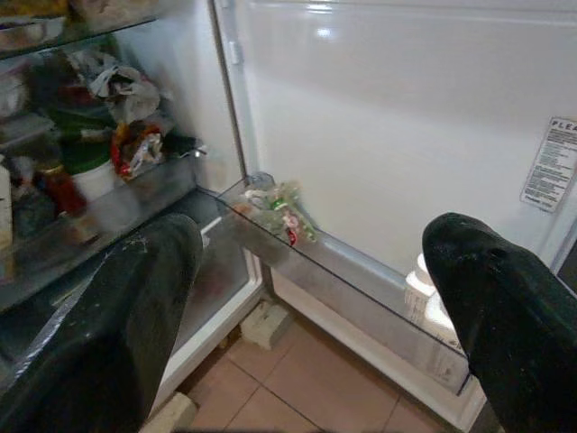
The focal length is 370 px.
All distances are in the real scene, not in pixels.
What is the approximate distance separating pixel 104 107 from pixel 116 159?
0.118 m

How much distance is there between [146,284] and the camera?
6.7 cm

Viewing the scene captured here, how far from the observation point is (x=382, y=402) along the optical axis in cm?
80.1

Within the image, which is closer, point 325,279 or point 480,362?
point 480,362

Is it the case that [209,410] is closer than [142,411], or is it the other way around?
[142,411]

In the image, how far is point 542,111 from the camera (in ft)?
0.995

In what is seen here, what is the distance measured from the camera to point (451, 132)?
371 mm

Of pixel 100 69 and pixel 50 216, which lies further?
pixel 100 69

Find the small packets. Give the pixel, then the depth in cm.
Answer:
[280, 210], 59.8 cm

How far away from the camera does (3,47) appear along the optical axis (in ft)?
1.543

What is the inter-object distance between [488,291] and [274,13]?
18.99 inches

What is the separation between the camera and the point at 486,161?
1.174 ft

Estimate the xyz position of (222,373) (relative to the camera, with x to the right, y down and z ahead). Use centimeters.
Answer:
(-16.4, 37.3, 86.7)

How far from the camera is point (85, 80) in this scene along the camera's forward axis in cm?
67.5

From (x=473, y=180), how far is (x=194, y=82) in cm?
50.2

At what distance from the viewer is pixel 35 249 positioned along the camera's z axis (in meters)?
0.591

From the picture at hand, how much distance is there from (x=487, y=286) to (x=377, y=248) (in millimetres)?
480

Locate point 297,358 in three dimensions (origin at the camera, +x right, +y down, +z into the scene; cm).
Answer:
(1.4, 34.2, 88.3)
